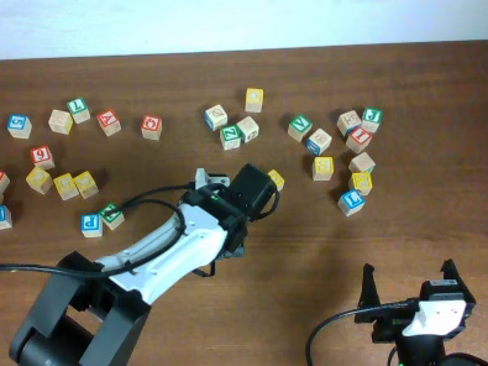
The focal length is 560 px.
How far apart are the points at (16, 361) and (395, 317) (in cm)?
45.3
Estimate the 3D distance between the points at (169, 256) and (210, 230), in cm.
7.5
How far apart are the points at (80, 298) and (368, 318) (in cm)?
38.6
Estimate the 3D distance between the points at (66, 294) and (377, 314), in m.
0.412
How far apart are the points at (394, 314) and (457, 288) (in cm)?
9.6
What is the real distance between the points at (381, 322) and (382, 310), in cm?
1.4
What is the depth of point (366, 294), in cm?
72.7
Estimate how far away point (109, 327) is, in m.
0.482
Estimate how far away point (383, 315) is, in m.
0.706
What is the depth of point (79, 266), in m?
0.498
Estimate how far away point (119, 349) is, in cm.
47.9
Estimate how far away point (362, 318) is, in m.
0.729
